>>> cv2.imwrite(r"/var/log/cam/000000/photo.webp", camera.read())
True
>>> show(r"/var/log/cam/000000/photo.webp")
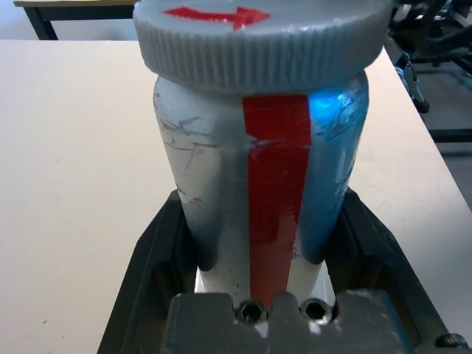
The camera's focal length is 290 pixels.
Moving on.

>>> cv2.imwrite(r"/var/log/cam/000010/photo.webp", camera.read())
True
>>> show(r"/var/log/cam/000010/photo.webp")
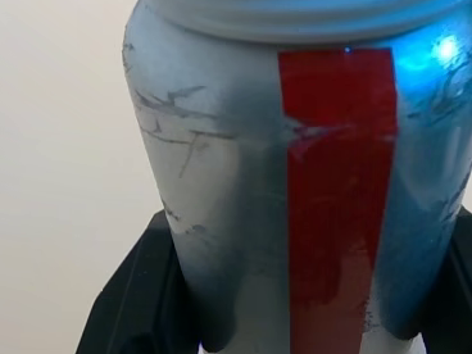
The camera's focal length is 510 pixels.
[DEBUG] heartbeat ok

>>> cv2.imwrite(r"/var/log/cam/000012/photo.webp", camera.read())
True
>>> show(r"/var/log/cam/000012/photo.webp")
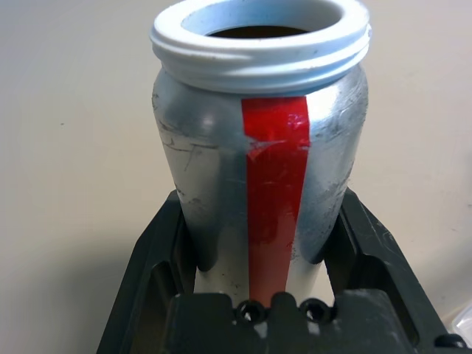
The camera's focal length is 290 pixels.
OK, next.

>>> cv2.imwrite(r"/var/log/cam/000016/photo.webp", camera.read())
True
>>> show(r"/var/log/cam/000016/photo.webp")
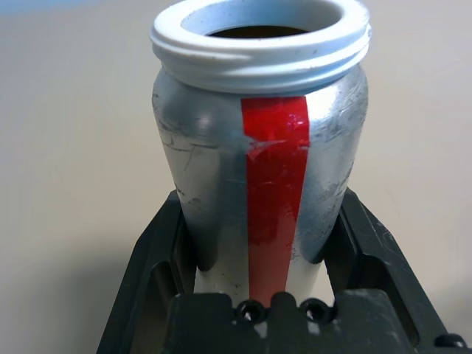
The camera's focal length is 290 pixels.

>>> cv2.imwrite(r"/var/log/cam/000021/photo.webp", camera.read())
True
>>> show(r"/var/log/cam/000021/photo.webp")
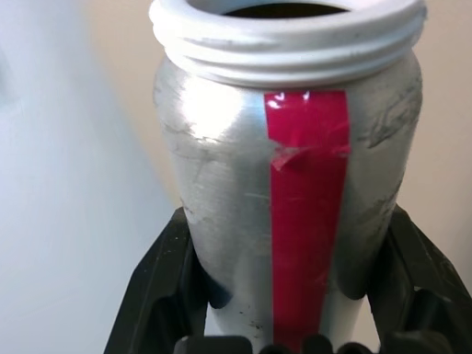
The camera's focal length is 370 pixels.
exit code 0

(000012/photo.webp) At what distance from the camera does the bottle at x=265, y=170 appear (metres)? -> The bottle at x=265, y=170 sits 0.062 m from the camera.
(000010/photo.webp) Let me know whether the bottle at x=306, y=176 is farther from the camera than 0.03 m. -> Yes
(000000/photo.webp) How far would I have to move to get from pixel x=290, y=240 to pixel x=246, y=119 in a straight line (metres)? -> From pixel x=290, y=240 to pixel x=246, y=119 it is 0.043 m.
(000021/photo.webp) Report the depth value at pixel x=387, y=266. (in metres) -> The range from the camera to pixel x=387, y=266 is 0.086 m.
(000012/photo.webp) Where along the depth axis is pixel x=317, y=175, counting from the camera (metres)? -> Pixel x=317, y=175 is at a depth of 0.066 m.
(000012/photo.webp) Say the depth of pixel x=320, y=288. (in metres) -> Looking through the camera, pixel x=320, y=288 is about 0.153 m away.
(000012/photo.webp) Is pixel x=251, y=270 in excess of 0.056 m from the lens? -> Yes
